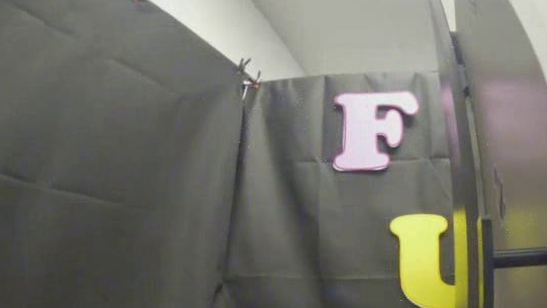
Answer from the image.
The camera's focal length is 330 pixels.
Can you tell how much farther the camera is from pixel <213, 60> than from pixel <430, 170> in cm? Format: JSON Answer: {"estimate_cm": 30.1}
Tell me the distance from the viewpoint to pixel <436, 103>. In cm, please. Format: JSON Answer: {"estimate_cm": 103.9}
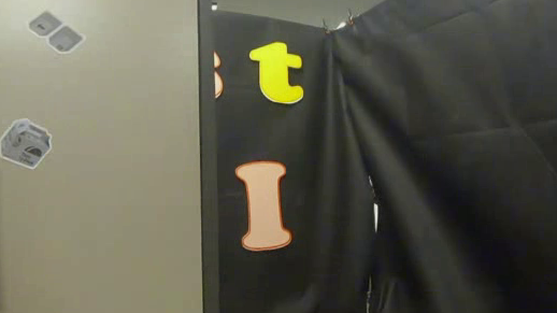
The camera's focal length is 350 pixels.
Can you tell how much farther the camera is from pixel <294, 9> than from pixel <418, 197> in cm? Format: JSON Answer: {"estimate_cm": 43.8}
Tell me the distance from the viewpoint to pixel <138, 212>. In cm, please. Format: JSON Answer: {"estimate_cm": 28.5}
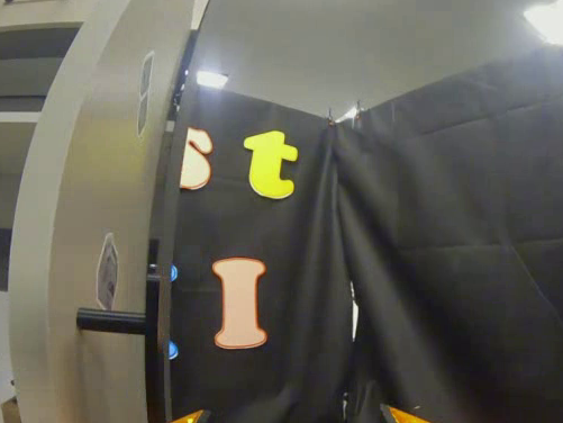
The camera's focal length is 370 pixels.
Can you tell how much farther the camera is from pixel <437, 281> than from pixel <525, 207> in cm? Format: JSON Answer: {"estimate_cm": 14.3}
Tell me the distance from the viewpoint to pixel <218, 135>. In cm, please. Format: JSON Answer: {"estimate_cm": 114.8}
